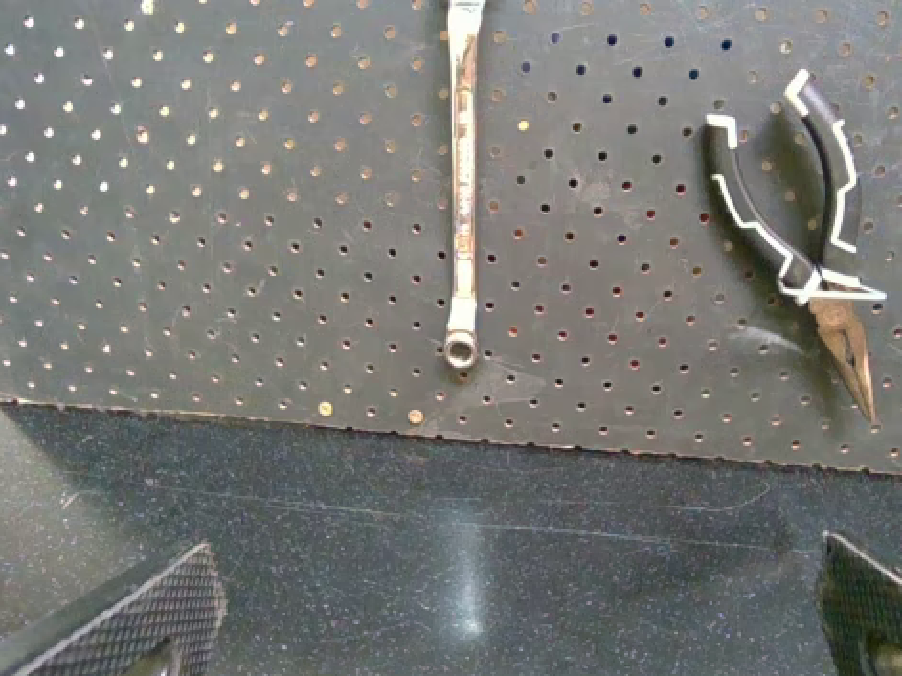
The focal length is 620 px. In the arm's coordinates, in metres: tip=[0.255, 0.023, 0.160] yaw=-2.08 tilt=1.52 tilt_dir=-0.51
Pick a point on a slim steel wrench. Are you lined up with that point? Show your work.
Slim steel wrench: at (460, 192)
Where the gripper would land, going straight down: below the picture
Offset right in the picture ~ -0.037 m
Offset up in the picture ~ 0.232 m
Picture right, in the arm's axes = (cos(yaw), sin(yaw)) = (cos(-2.08), sin(-2.08)) = (-0.487, -0.873)
Picture up, in the arm's axes = (-sin(yaw), cos(yaw)) = (0.873, -0.487)
Move = offset right * picture right + offset up * picture up = -0.037 * (-0.487, -0.873) + 0.232 * (0.873, -0.487) = (0.221, -0.081) m
Target = tip + move = (0.255, 0.023) + (0.221, -0.081) = (0.476, -0.058) m
Distance to move = sqrt(0.221**2 + (-0.081)**2) = 0.235 m
Lined up (within 0.02 m)? 0.235 >= 0.02, so no
